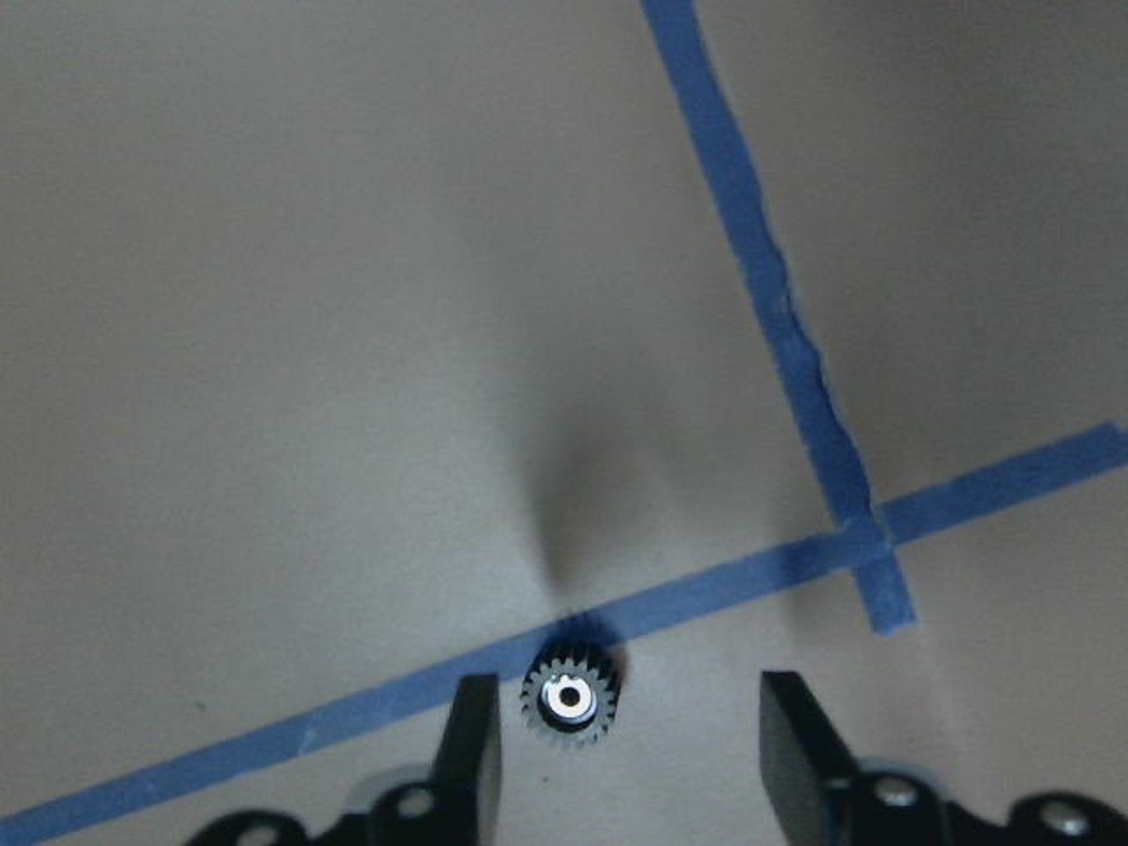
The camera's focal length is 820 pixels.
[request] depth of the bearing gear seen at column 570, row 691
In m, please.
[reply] Roughly 0.185 metres from the viewpoint.
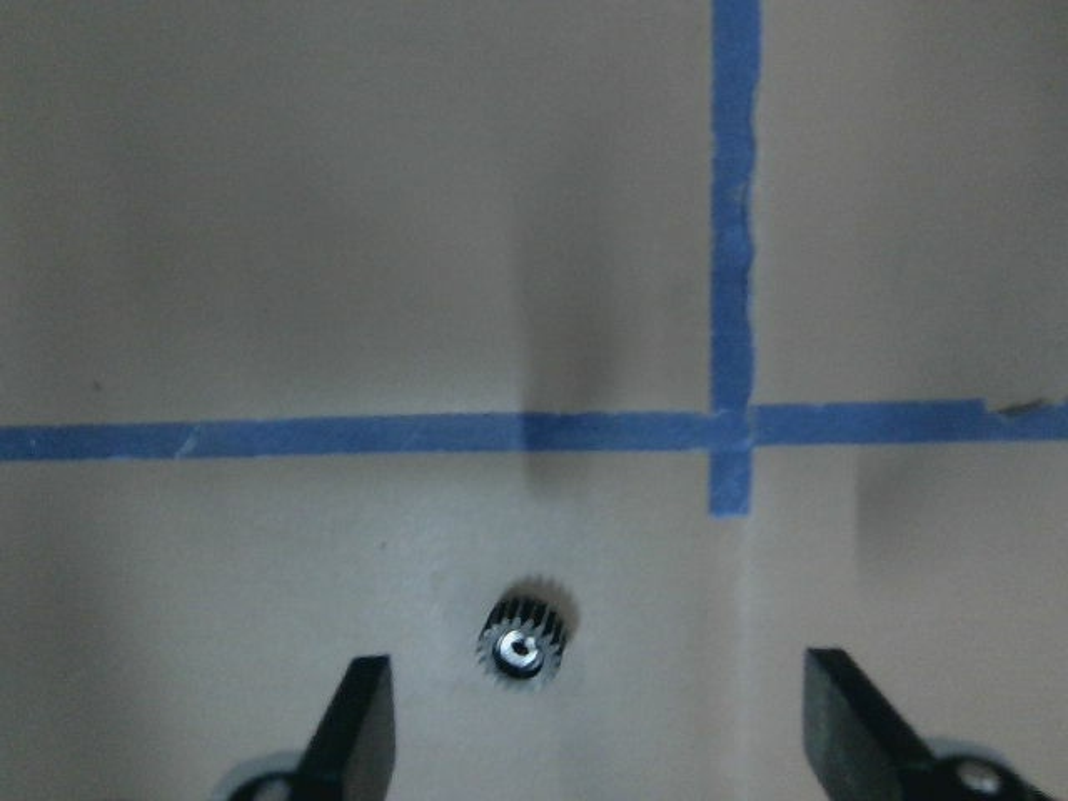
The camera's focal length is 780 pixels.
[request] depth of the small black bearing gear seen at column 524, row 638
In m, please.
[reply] Roughly 0.198 metres from the viewpoint.
